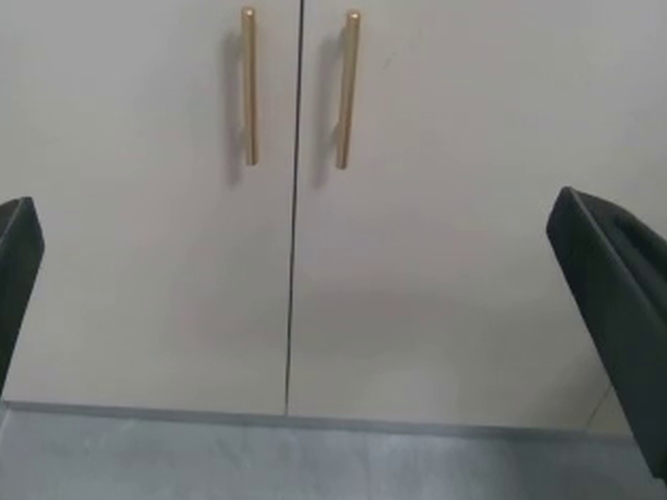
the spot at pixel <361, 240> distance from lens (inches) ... 28
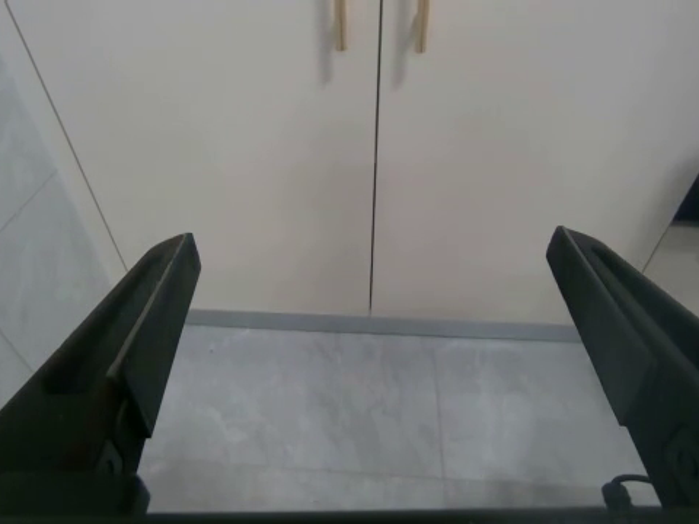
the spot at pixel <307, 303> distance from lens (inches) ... 31
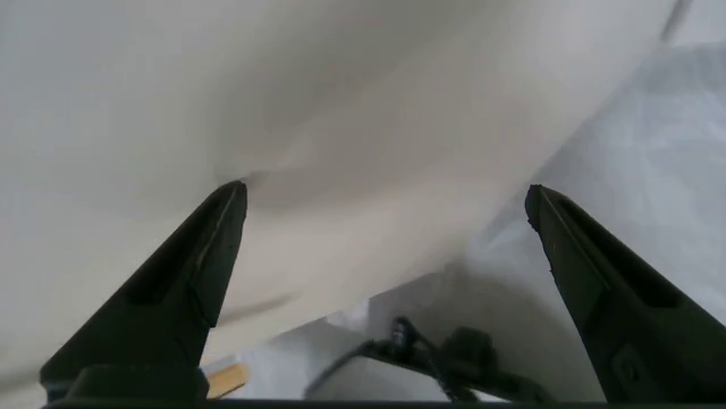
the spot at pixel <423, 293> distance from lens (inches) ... 28
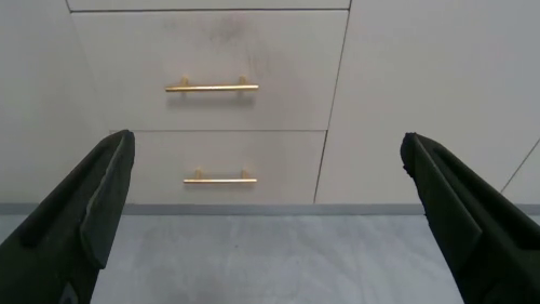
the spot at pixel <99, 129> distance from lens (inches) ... 25
